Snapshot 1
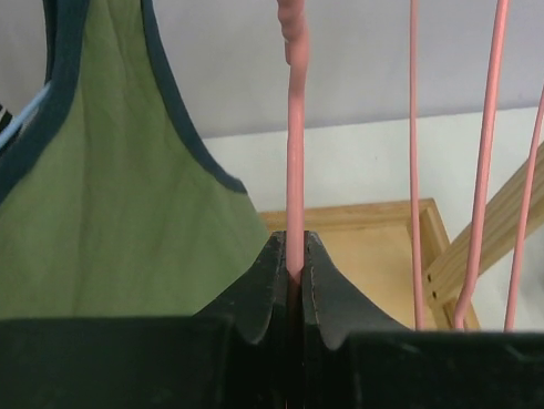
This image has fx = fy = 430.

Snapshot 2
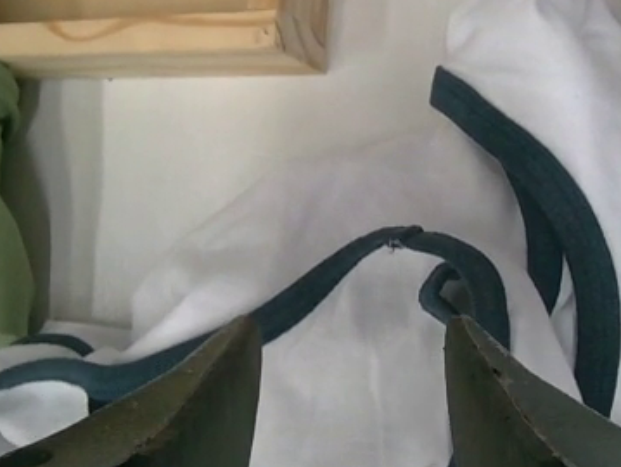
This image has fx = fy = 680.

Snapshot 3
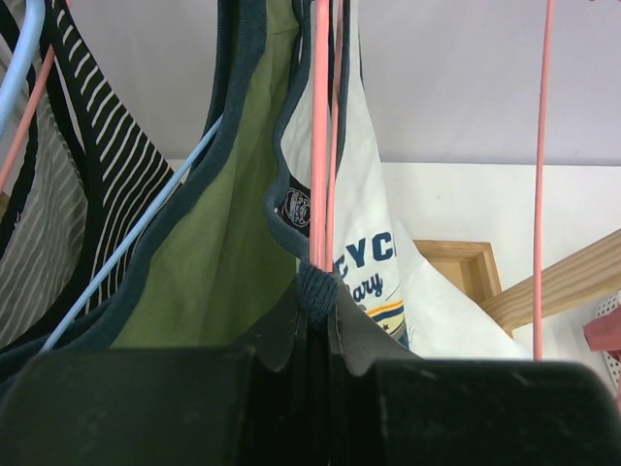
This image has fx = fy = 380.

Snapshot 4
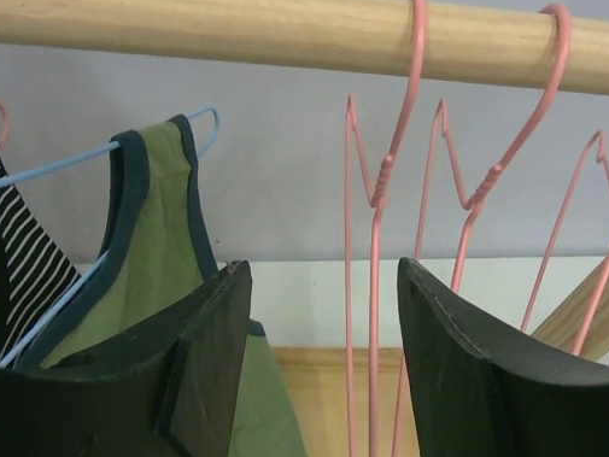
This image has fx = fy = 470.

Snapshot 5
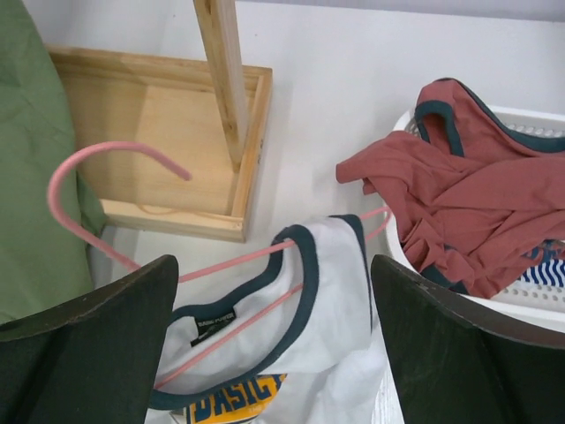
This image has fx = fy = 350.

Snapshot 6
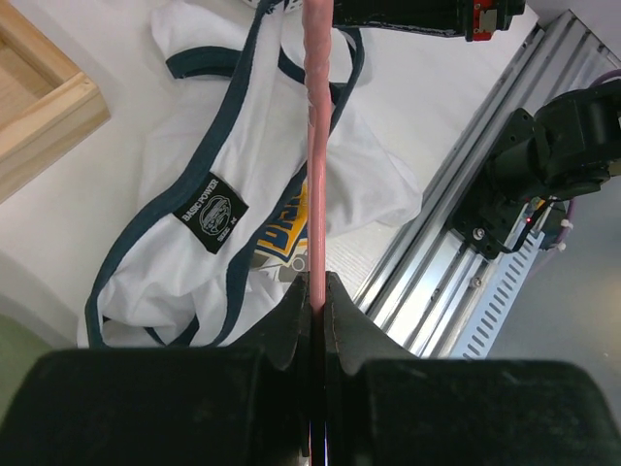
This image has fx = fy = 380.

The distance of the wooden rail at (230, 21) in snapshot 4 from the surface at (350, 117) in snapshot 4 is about 43.6 cm.
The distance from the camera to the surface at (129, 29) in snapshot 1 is 27.2 cm.
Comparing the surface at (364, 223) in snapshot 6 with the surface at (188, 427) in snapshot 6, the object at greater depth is the surface at (364, 223) in snapshot 6.
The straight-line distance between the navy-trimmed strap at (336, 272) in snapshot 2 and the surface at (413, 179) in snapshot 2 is 6.2 cm.
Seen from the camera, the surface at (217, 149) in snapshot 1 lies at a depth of 69.4 cm.
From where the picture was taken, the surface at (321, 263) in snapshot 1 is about 11.1 cm away.
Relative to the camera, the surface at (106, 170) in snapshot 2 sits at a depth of 38.7 cm.
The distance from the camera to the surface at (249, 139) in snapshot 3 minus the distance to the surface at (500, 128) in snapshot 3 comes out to -41.3 cm.
